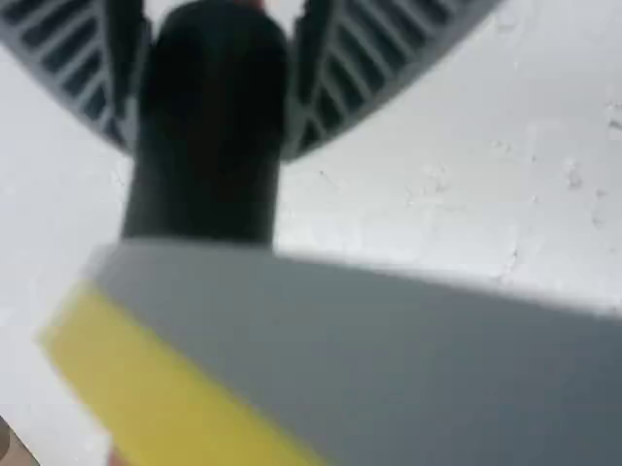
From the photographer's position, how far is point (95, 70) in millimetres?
97

